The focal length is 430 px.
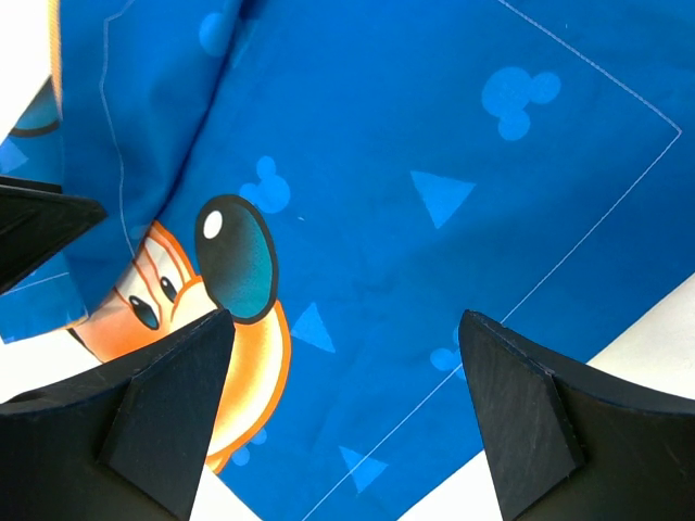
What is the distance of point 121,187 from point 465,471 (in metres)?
0.287

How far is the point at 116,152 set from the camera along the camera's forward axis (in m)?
0.281

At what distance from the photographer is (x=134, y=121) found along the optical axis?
10.83 inches

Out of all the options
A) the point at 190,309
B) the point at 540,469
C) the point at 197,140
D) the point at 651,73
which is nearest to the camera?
the point at 540,469

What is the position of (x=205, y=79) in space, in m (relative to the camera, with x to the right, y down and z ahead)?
(-0.084, -0.109, 0.258)

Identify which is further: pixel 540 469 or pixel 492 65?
pixel 492 65

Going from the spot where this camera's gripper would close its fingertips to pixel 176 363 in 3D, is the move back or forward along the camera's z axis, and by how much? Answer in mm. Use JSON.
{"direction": "back", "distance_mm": 47}

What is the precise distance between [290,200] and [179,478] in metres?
0.181

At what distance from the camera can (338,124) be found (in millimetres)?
241

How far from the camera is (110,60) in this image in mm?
280

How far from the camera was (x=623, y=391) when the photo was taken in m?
0.076

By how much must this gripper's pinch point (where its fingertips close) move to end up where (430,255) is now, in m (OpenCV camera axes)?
(0.048, -0.023, 0.089)

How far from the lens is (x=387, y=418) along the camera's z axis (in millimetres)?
271

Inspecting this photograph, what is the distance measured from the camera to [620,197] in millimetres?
199

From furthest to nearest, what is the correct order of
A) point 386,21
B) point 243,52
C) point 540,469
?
point 243,52 → point 386,21 → point 540,469

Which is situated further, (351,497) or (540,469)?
(351,497)

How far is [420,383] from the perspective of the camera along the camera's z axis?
0.845ft

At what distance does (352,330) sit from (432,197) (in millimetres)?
96

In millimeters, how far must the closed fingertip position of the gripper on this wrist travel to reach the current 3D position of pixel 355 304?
113

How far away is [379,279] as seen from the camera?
25.2 centimetres

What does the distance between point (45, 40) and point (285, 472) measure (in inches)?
14.01

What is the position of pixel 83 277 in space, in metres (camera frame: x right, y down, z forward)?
(-0.189, 0.013, 0.308)

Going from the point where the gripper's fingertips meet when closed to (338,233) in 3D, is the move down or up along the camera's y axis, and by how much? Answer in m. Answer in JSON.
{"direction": "up", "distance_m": 0.036}

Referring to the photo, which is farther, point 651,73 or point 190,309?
point 190,309

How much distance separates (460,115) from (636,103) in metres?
0.077

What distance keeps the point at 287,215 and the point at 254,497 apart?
0.225 m

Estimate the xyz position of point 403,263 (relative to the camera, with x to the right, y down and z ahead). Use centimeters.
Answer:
(3.4, 0.3, 24.5)
